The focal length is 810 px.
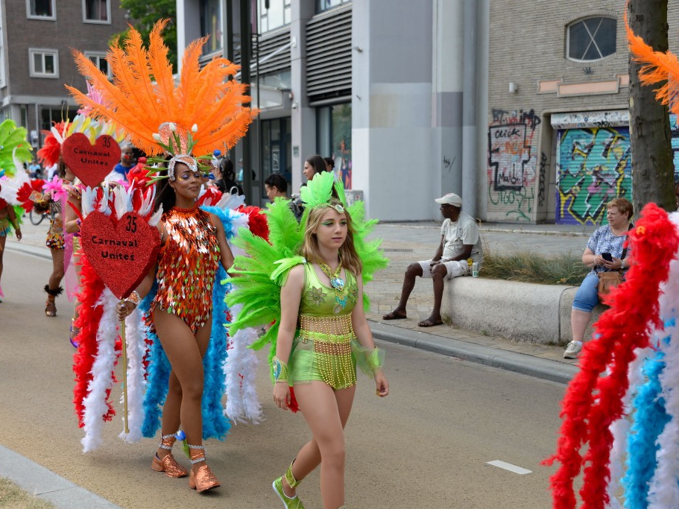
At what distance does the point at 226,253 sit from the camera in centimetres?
472

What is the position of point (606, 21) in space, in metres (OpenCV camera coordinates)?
(5.95, -5.20, 17.95)

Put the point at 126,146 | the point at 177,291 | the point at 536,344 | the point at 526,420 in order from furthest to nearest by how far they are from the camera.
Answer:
the point at 126,146 > the point at 536,344 > the point at 526,420 > the point at 177,291

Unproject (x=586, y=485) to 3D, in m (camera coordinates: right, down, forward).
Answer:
(0.95, 0.89, 3.08)

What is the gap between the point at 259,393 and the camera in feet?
21.4

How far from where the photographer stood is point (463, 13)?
21052 mm

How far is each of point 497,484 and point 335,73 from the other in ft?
66.3

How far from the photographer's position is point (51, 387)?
21.8 ft

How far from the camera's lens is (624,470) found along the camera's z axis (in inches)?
129

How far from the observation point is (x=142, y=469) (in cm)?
482

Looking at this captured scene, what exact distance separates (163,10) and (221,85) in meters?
34.2

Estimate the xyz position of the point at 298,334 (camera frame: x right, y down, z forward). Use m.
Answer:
(-0.19, 0.38, 3.80)

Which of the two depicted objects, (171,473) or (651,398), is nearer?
(651,398)

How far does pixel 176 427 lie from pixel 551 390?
3283mm

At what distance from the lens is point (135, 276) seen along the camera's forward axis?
4.44 m

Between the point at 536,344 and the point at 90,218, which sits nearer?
the point at 90,218

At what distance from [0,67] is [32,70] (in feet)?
14.0

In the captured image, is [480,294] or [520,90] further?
[520,90]

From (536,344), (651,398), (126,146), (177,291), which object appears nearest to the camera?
(651,398)

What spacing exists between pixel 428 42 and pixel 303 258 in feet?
62.6

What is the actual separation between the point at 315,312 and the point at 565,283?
16.2 ft

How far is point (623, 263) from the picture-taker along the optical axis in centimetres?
720

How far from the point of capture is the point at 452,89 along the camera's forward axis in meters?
21.4
